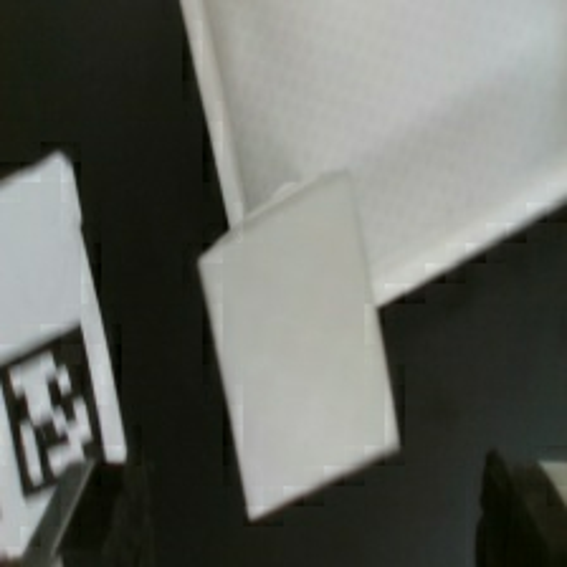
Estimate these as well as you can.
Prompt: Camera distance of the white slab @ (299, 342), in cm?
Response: About 8 centimetres.

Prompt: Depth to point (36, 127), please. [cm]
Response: 20 centimetres or so.

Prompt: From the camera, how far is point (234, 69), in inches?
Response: It's about 8 inches away.

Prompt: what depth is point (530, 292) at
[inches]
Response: 8 inches.

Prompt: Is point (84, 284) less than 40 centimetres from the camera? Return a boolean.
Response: True

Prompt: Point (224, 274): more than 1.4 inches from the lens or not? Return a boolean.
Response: True

